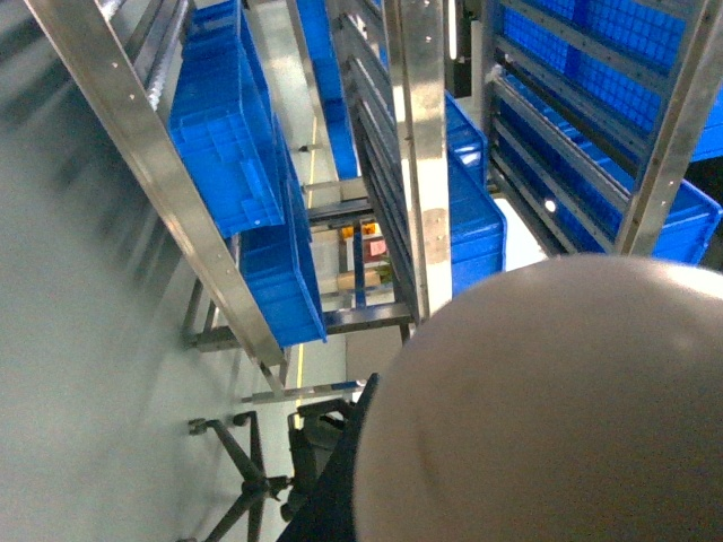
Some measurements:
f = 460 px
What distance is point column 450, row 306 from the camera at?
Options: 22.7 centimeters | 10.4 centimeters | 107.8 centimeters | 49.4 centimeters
10.4 centimeters
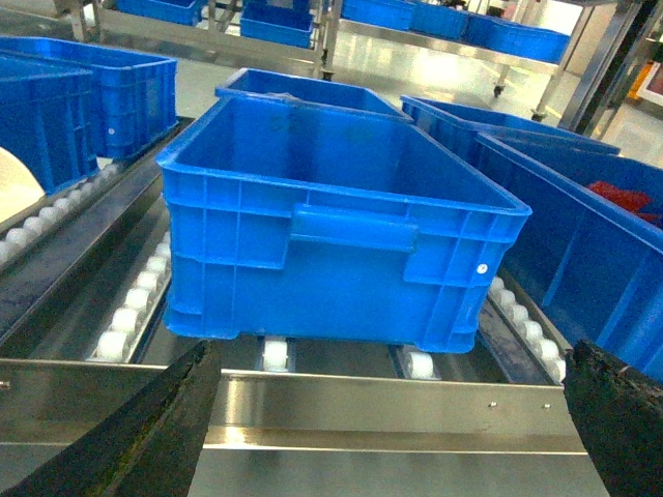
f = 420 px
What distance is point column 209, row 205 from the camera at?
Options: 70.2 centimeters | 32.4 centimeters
32.4 centimeters
